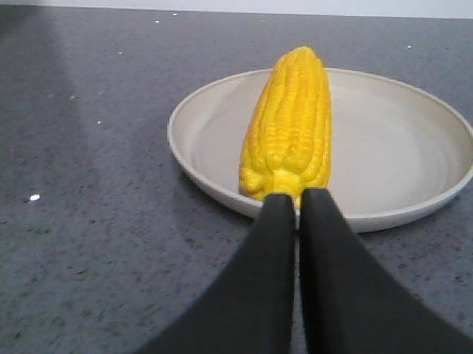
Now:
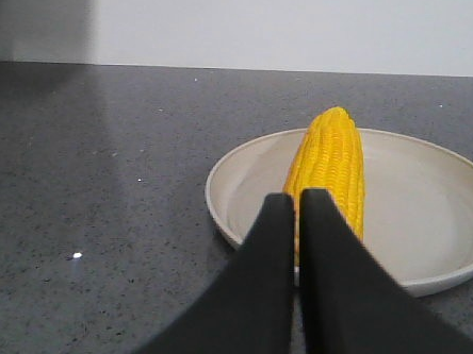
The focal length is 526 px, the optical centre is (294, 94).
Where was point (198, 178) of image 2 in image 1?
[161, 119]
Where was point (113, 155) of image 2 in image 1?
[71, 98]
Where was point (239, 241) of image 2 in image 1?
[204, 181]
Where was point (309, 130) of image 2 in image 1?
[275, 69]
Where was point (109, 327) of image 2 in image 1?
[69, 268]
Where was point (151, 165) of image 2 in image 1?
[112, 107]
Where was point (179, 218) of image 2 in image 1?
[142, 159]
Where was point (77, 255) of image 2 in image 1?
[34, 197]
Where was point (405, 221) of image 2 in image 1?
[373, 157]
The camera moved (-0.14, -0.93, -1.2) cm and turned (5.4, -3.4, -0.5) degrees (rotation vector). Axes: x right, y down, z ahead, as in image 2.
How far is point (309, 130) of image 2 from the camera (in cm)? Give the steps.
Same point in image 1: (275, 69)
Lens distortion: small
With the camera's turn undone = (275, 69) rotated by (-5.4, 3.4, 0.5) degrees = (306, 119)
Parallax in y = 119 - 130 = -11 px
Pixels from centre = 119 - 94 = 25 px
Depth = (focal length * move down - pixels from centre * move ahead) / parallax = (526 * (-0.93) - 25 * (-1.2)) / (-11) = (-489.18 - (-30)) / (-11) = -459.18 / (-11) = 41.7 cm
